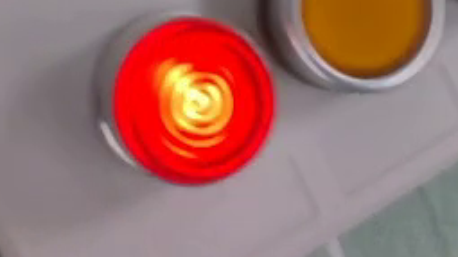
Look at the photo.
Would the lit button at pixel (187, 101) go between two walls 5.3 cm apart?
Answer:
yes
